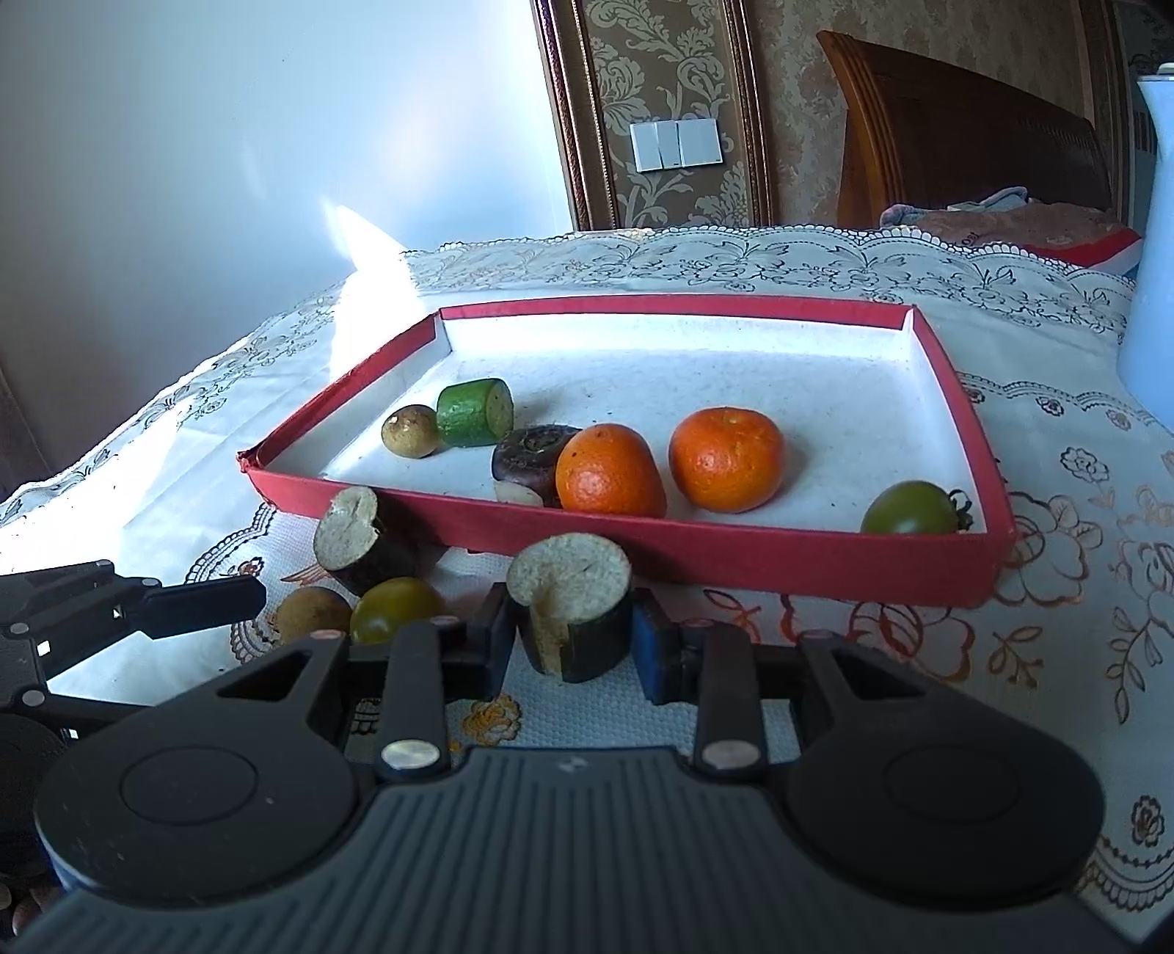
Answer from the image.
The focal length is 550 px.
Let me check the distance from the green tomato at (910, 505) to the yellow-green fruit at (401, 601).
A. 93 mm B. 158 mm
B.
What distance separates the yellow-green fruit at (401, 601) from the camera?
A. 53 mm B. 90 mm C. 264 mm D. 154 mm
D.
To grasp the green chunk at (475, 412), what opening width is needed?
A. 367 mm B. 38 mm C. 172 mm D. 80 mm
B.
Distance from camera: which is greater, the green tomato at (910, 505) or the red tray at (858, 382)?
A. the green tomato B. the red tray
B.
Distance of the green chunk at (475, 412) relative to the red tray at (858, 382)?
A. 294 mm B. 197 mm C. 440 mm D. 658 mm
B.
